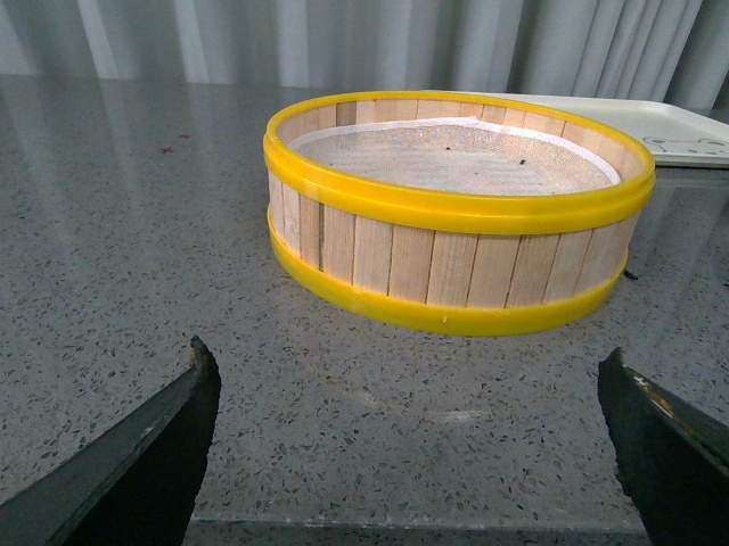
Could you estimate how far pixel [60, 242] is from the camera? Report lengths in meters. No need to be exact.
Roughly 0.27 m.
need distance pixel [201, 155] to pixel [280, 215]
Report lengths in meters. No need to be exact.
Close to 0.22 m.
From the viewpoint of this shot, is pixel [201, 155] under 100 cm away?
Yes.
